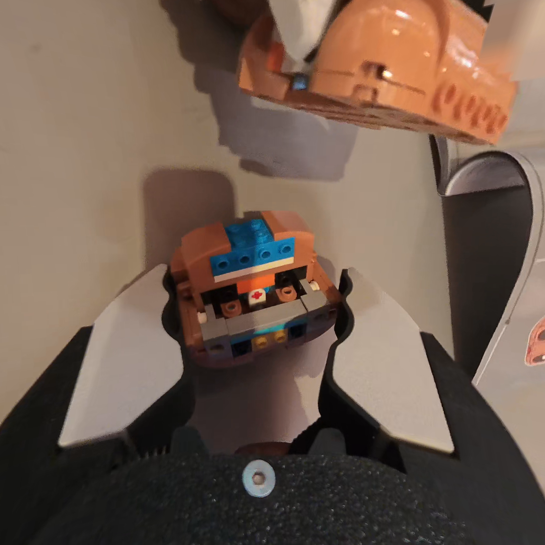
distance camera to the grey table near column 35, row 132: 13 cm
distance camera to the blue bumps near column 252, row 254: 11 cm
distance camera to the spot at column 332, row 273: 17 cm
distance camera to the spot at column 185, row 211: 15 cm
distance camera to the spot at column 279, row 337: 11 cm
